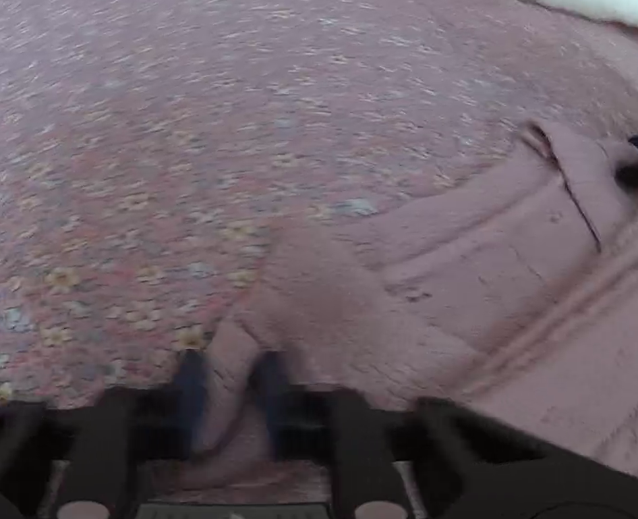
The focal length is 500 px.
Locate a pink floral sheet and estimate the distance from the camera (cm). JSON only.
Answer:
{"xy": [31, 127], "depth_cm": 22.7}

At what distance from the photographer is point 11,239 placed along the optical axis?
183mm

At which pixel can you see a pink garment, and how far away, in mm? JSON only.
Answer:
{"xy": [537, 255], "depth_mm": 217}

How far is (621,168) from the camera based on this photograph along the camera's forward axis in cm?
26.1

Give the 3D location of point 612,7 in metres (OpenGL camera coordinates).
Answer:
(0.296, 0.236, -0.386)

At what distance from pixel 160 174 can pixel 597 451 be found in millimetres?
214

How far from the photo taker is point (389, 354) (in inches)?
6.69

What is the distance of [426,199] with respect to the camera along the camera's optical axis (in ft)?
0.746

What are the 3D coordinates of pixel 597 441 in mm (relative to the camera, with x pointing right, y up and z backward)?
(105, -66, -158)

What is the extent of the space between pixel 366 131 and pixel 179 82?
10.7 centimetres

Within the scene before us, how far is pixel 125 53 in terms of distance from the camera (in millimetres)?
277

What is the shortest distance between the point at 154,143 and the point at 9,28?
7.56 inches

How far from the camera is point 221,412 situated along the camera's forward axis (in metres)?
0.148

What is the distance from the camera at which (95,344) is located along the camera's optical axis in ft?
0.533

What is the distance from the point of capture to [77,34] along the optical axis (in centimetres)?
28.9

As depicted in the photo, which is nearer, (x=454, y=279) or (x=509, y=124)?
(x=454, y=279)

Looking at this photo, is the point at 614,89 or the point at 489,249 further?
the point at 614,89

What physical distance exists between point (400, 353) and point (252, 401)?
0.053 metres

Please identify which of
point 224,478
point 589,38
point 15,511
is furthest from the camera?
point 589,38
